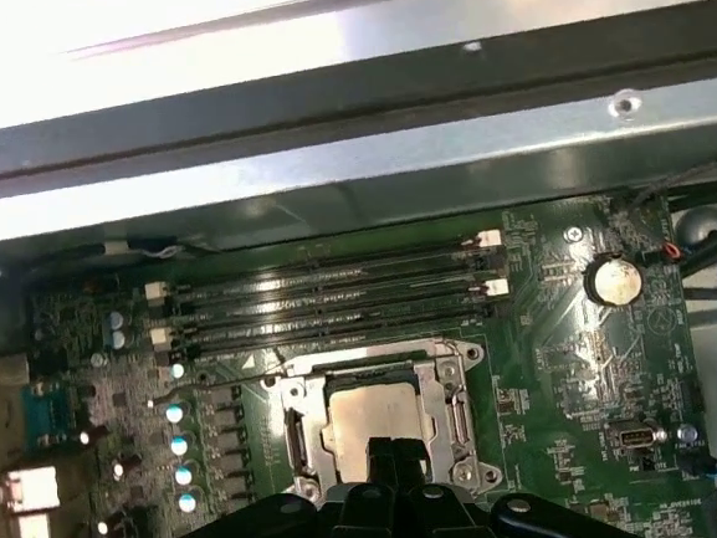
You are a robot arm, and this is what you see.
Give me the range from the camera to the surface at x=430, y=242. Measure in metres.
0.225 metres.

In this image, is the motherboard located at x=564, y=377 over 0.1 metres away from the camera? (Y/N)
Y

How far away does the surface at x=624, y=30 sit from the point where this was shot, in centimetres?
I'd estimate 7.4 centimetres.

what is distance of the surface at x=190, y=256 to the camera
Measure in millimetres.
Depth: 234 millimetres.

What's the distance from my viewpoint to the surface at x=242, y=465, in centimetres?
Its depth is about 22.6 centimetres.

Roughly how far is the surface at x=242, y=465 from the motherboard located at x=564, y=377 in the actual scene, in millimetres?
Approximately 153 millimetres.

